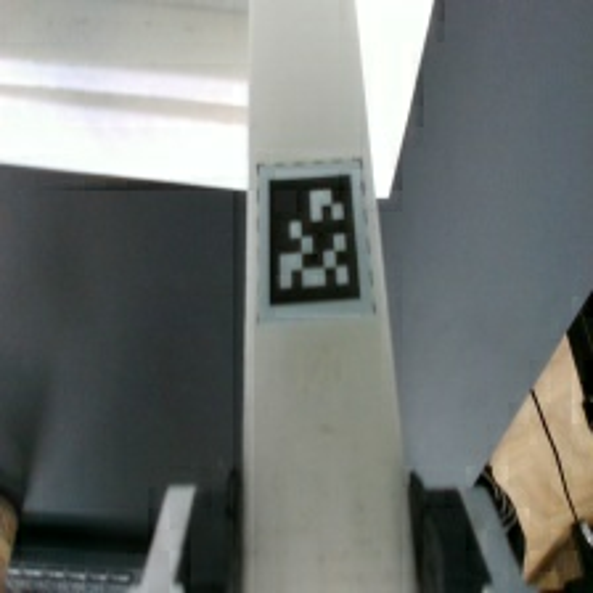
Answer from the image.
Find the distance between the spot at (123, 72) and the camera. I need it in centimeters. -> Roughly 15.9 centimeters.
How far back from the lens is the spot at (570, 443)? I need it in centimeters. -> Roughly 169.3 centimeters.
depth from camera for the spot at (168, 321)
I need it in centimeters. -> Roughly 27.2 centimeters.
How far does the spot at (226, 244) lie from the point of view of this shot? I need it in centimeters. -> Roughly 24.0 centimeters.
